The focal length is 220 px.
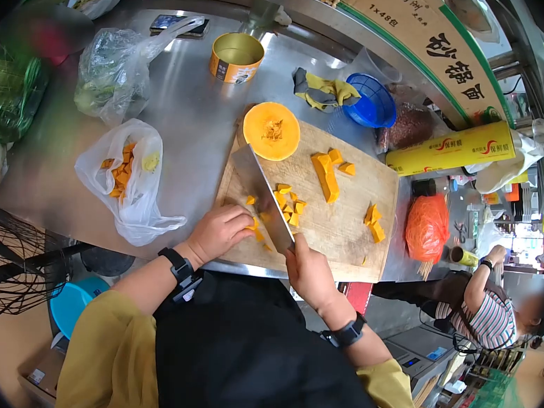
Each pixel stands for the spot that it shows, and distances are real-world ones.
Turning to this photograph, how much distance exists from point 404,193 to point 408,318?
91.13 inches

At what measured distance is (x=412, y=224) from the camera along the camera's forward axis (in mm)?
604

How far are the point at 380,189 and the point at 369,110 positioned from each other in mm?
245

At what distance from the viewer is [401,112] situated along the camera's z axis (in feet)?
1.743

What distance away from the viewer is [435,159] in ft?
1.448

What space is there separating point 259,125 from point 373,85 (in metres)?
0.456

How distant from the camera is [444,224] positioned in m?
0.584

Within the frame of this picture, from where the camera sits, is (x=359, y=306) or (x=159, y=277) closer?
(x=159, y=277)

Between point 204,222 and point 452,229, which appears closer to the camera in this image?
point 204,222

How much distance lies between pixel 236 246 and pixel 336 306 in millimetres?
217

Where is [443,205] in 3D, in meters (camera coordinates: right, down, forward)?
(0.611, -0.001, 0.588)

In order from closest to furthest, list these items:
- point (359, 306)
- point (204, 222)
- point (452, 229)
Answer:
1. point (204, 222)
2. point (452, 229)
3. point (359, 306)

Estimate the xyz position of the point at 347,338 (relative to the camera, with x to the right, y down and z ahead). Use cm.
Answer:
(11.9, 20.8, 27.3)

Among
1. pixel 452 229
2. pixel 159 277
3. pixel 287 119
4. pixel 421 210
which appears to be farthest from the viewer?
pixel 452 229

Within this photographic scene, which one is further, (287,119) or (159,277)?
(287,119)

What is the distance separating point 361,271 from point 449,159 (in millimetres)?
380

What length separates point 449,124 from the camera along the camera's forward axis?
0.522 metres

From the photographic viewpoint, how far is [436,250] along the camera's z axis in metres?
0.566

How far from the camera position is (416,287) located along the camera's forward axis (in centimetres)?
85.1

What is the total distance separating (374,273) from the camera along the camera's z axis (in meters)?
0.532

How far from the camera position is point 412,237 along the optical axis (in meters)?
0.597

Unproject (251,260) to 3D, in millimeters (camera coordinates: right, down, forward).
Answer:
(-40, 110, 414)

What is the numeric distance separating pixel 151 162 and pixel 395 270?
73.0 cm
